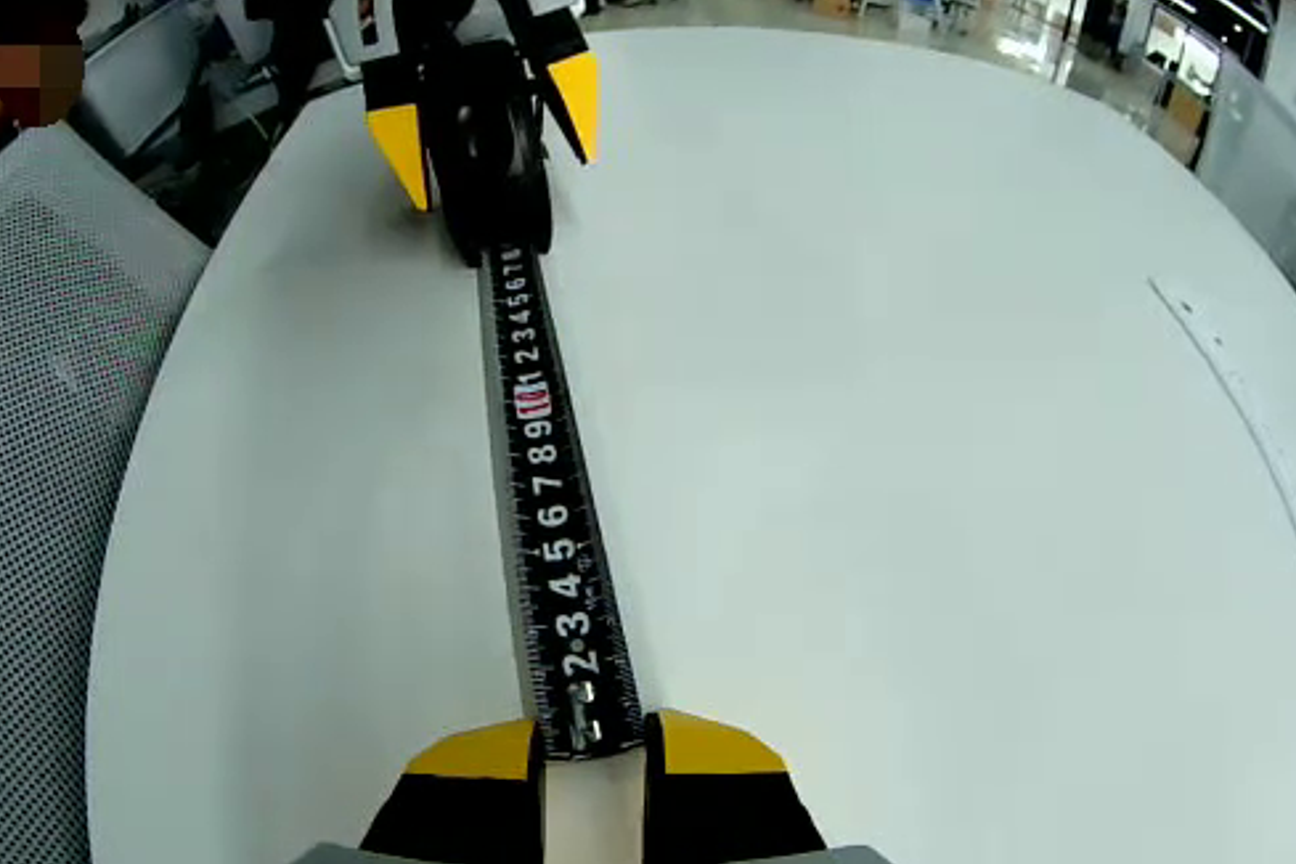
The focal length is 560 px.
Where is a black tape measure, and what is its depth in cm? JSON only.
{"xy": [587, 708], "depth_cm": 11.5}
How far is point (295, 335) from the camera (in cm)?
21.1
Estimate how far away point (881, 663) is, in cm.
12.6
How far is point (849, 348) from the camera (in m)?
0.18
